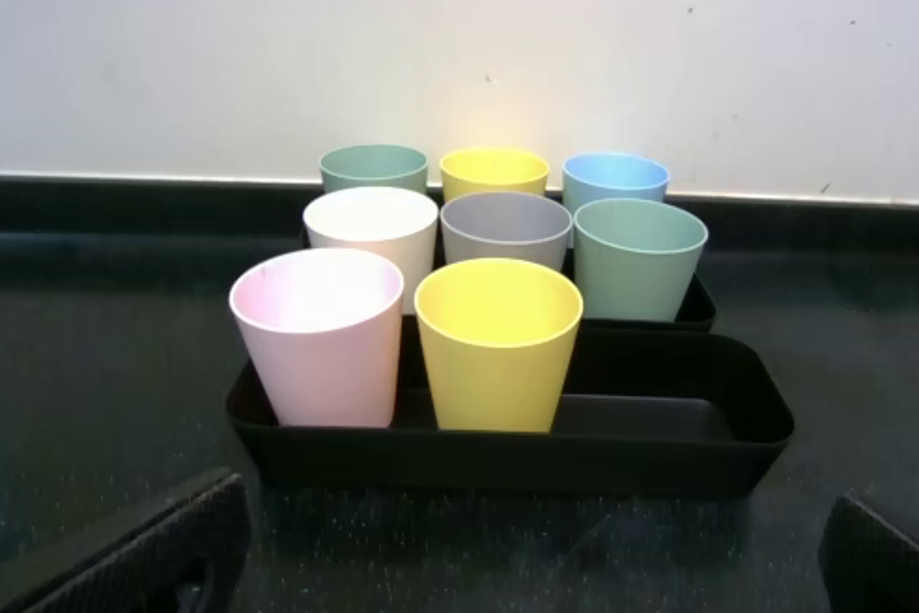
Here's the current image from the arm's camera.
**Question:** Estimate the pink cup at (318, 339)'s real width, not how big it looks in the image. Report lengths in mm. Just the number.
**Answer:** 65

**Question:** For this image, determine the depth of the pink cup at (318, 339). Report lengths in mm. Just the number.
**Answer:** 248

